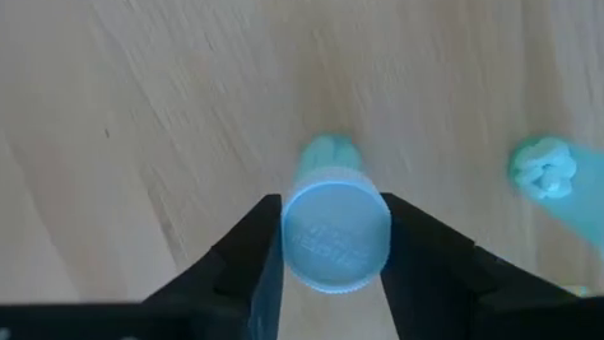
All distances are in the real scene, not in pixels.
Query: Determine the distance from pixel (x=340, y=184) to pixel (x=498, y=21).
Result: The distance is about 82 mm.
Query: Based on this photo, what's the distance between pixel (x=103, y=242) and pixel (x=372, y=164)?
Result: The distance is about 266 mm.
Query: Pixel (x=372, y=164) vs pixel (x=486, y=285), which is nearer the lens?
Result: I'd say pixel (x=486, y=285).
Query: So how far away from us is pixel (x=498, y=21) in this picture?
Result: The camera is 126 mm from pixel (x=498, y=21).
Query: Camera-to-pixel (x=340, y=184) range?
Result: Roughly 88 mm from the viewpoint.
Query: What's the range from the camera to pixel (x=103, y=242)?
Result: Its depth is about 326 mm.
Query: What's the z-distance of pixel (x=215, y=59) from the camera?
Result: It's 138 mm away.
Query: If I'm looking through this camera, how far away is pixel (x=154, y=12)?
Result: Estimated at 135 mm.
